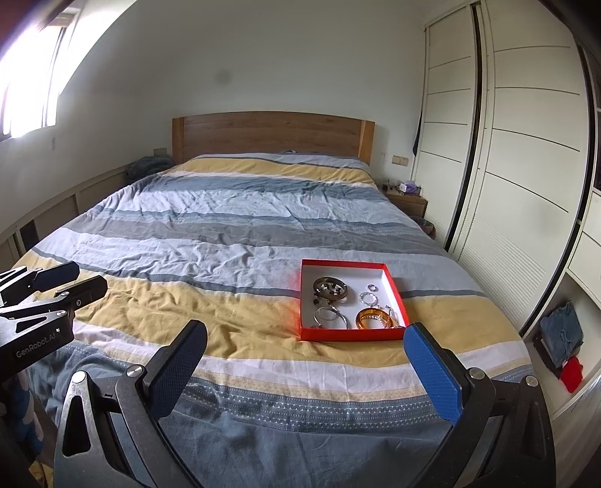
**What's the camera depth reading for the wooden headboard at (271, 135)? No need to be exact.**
approximately 1.8 m

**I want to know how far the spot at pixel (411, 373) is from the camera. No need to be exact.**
approximately 0.3 m

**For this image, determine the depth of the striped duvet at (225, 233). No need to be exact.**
approximately 0.7 m

